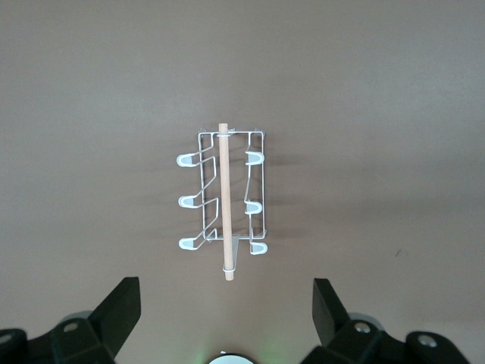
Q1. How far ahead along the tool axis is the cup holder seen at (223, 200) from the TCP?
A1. 29.0 centimetres

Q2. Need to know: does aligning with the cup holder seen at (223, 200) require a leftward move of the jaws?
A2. yes

